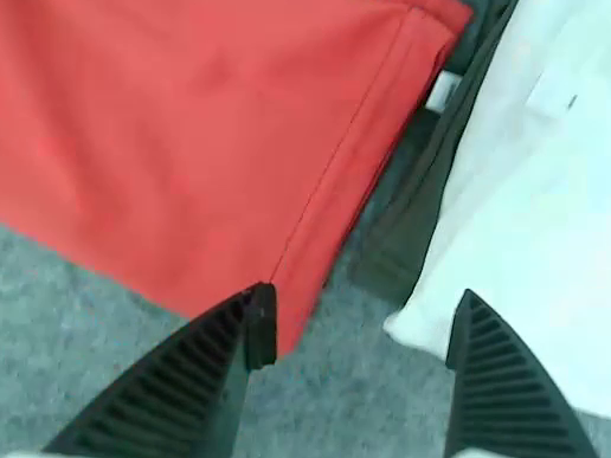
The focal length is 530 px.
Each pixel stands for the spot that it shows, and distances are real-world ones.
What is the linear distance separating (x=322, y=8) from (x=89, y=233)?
0.12 metres

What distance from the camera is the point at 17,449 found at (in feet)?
0.76

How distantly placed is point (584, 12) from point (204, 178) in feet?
0.46

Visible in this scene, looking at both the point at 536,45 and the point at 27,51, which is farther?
the point at 27,51

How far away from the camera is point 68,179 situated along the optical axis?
0.20 meters

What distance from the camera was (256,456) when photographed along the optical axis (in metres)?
0.24

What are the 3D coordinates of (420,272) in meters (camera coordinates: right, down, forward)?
(0.043, 0.016, 0.200)

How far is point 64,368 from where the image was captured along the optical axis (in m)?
0.22

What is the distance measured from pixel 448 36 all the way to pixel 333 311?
11.8 centimetres

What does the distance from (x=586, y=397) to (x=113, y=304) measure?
18.1 cm

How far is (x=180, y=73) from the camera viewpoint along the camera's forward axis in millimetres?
197

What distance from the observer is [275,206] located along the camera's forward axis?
21.2cm

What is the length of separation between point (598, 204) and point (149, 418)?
0.15m

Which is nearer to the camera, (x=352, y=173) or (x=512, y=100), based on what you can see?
(x=512, y=100)

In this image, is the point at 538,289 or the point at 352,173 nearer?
the point at 538,289

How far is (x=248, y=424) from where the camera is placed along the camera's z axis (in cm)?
23.6

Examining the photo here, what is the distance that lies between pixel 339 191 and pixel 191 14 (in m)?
0.09

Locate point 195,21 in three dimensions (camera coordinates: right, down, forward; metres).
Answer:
(-0.040, -0.075, 0.193)

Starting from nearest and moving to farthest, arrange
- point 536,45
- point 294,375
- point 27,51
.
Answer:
1. point 536,45
2. point 27,51
3. point 294,375

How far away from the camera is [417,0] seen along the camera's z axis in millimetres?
194

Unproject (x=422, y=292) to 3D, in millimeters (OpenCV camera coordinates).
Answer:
(41, 22, 186)

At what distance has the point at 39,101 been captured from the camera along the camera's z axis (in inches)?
7.70

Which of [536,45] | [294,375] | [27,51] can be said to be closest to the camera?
[536,45]
